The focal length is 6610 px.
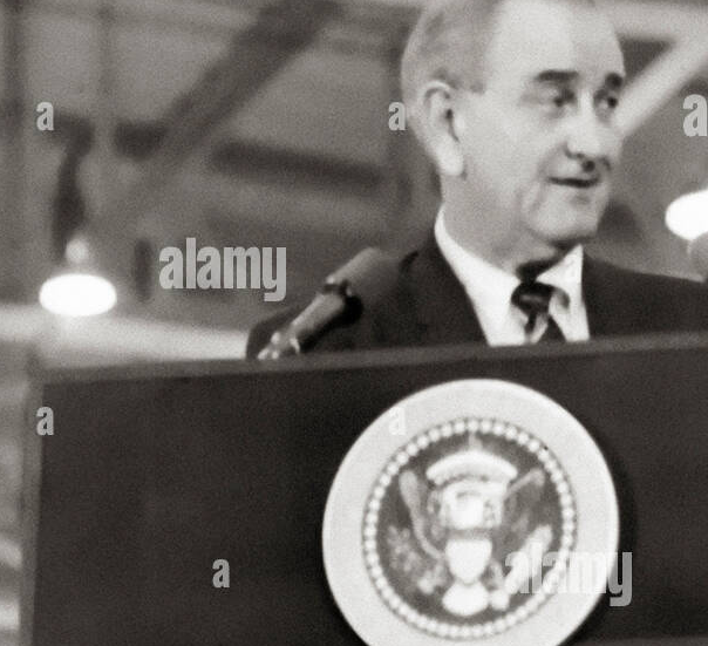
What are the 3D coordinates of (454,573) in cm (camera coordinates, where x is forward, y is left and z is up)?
(468, -7, -18)

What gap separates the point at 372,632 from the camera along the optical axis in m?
4.67

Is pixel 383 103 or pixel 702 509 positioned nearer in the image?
pixel 702 509

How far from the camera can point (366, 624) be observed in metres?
4.68

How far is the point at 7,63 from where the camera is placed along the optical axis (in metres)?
16.6

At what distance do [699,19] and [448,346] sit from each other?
8.47m

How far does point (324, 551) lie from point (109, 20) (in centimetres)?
1187

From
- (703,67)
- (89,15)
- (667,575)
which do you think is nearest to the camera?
(667,575)

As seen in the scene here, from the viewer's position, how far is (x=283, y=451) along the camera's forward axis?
4786 millimetres

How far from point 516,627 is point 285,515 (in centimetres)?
22

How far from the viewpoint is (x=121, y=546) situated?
15.9 feet

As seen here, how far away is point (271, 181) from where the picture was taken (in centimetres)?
1748

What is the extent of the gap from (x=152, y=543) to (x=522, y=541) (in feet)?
0.99

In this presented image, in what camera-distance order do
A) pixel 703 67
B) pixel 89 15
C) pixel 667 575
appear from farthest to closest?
pixel 89 15
pixel 703 67
pixel 667 575

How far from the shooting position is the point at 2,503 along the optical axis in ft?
69.2

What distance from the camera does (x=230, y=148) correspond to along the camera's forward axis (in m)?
17.6

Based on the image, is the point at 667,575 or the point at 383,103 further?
the point at 383,103

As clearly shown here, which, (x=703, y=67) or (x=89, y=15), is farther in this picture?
(x=89, y=15)

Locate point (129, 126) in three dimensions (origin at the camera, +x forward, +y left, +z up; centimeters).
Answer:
(1752, 60, 52)

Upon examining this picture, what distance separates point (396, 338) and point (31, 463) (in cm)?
42

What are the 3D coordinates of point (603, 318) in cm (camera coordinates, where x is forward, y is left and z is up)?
(526, -20, 0)

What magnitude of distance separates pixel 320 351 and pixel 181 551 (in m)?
0.35

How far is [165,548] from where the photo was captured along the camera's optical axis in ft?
15.8
